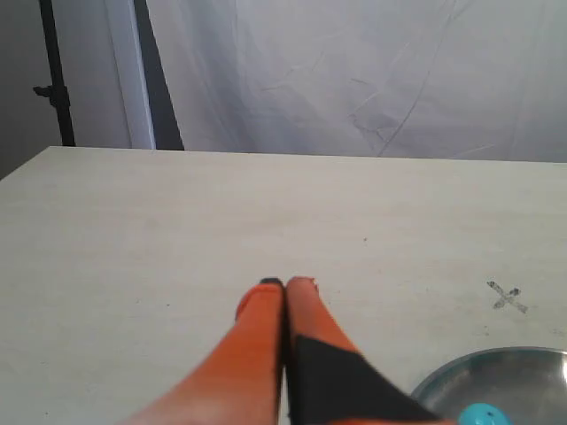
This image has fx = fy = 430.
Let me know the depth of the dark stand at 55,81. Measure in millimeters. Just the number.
781

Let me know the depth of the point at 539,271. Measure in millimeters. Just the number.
449

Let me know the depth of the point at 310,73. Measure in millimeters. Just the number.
800

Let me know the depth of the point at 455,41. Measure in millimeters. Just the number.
757

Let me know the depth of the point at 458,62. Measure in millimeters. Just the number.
774

